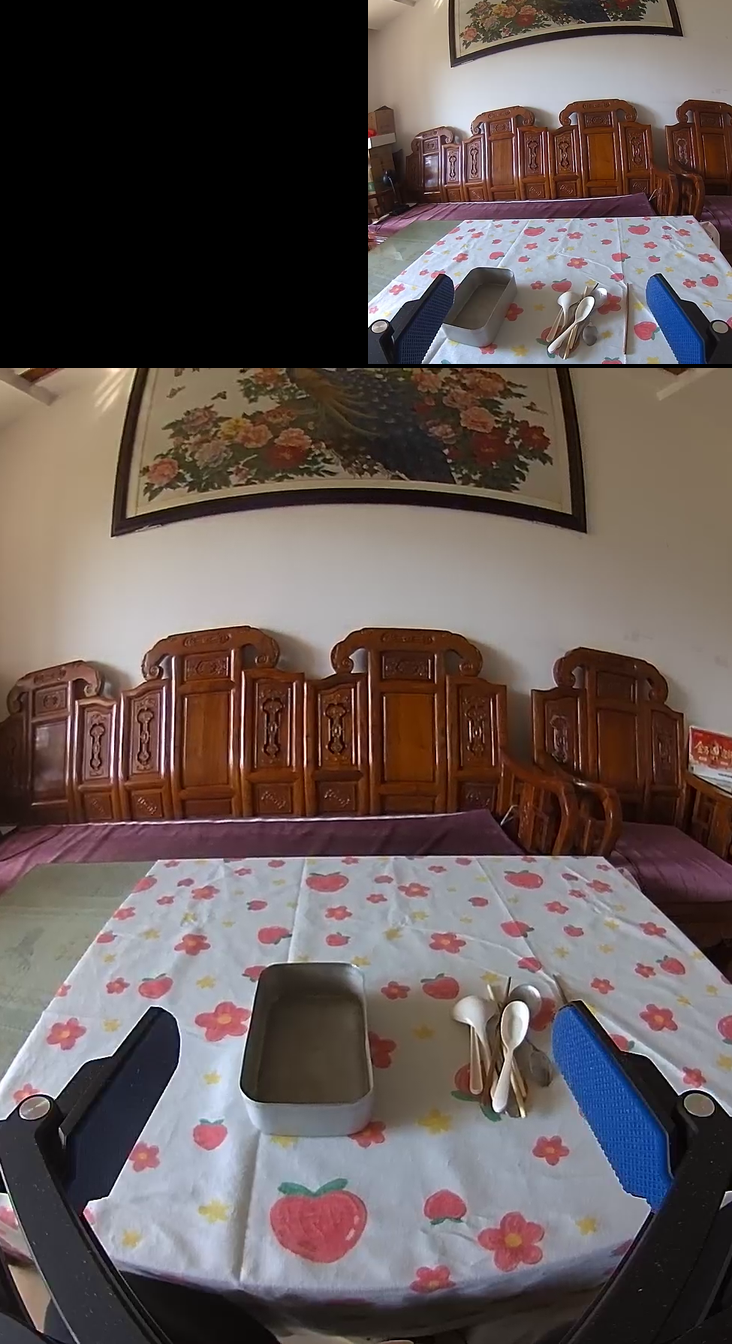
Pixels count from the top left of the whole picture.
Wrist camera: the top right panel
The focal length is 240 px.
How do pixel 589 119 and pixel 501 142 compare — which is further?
pixel 501 142

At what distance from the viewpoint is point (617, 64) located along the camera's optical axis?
1.440 meters

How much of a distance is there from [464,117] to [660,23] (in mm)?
1665

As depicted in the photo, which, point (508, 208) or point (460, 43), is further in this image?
point (460, 43)

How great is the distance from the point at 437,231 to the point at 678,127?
1.541 metres

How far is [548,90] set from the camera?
1.598 metres

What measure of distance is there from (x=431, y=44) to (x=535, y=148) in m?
1.446

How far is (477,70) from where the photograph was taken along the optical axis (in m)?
1.678

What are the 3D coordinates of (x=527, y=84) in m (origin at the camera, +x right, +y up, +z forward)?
(-0.161, 0.711, 1.622)

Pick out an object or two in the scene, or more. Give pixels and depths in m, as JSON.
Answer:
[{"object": "empty grey metal tin", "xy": [479, 306], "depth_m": 0.480}]

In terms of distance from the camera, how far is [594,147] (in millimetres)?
1530

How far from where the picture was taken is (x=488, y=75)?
5.477 ft

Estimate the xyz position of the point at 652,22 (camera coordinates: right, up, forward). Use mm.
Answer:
(703, 1155, 1272)

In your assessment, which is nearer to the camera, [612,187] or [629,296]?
[629,296]

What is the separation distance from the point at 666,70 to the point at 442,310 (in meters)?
1.745

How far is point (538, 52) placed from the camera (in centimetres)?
154.6

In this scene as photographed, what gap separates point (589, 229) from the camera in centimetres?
82.1

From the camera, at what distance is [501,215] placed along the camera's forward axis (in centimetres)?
136.7
